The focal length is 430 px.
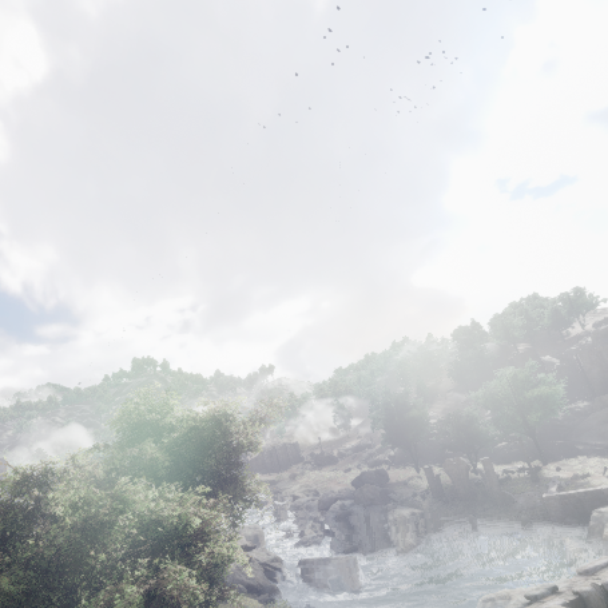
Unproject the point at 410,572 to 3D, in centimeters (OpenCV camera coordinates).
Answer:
(1010, 2566, 3919)

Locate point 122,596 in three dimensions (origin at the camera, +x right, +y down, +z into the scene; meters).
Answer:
(-3.41, 5.53, 7.66)

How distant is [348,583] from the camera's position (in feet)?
122

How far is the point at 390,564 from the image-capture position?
42.3 metres

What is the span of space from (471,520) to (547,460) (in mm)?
21810

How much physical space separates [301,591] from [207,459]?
2263 centimetres

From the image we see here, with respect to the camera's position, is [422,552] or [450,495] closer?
[422,552]

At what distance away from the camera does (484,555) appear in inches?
1479

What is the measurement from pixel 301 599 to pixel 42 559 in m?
32.5

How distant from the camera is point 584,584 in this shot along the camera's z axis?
771cm

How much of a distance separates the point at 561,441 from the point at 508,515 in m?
23.1

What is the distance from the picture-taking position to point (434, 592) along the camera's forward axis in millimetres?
33314

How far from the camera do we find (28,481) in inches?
369

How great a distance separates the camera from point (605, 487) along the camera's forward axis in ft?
119

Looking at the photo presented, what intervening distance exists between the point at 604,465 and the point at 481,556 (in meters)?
20.0

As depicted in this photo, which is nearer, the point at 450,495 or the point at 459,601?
the point at 459,601

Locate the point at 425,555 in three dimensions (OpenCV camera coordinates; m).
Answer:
(12.13, 25.35, 41.49)

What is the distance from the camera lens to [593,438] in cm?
5669

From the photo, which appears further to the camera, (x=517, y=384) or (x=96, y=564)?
(x=517, y=384)

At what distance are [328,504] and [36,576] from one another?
2192 inches

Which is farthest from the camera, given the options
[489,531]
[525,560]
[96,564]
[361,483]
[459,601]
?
[361,483]

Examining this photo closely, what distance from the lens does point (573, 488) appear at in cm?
4047

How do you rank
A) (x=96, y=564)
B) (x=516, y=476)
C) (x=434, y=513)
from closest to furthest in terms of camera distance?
(x=96, y=564), (x=434, y=513), (x=516, y=476)
